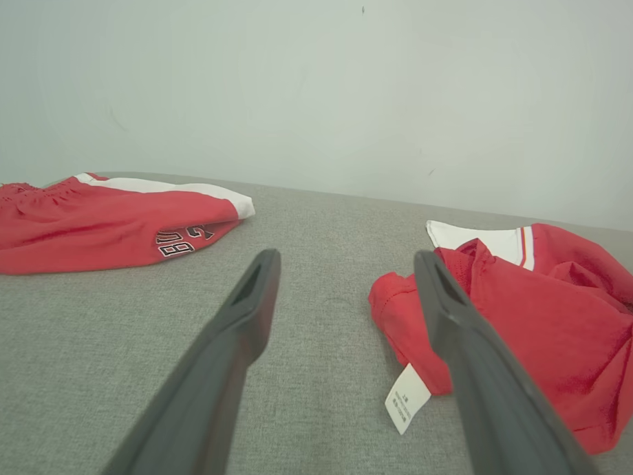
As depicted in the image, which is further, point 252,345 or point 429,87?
point 429,87

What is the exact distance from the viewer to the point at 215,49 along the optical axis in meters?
0.569

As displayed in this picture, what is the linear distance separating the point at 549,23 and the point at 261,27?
48.9 cm

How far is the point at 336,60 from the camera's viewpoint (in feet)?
1.886

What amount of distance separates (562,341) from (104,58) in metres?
0.741

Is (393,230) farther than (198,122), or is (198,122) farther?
(198,122)

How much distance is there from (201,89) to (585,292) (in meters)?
0.621

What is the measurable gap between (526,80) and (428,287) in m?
0.677

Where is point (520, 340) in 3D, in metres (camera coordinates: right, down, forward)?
(0.147, 0.074, 0.228)

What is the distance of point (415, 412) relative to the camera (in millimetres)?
201

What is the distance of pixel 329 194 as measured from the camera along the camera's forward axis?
487 millimetres

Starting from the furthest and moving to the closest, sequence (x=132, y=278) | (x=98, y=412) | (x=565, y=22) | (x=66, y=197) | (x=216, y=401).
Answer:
(x=565, y=22) → (x=66, y=197) → (x=132, y=278) → (x=98, y=412) → (x=216, y=401)

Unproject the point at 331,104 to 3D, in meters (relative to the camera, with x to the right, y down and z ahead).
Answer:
(0.028, -0.238, 0.608)

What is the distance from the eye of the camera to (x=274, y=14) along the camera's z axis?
54.5 cm

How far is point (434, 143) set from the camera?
0.639 meters

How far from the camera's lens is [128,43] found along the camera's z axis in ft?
1.854

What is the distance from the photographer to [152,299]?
0.846 ft

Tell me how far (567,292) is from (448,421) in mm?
160

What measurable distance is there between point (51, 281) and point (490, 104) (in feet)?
2.272

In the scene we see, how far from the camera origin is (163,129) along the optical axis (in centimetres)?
62.8

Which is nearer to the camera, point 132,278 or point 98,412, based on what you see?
point 98,412

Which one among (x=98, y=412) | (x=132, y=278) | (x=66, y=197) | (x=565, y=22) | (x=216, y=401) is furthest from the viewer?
(x=565, y=22)

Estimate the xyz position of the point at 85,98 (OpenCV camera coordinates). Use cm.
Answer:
(-40.5, -24.4, 60.5)
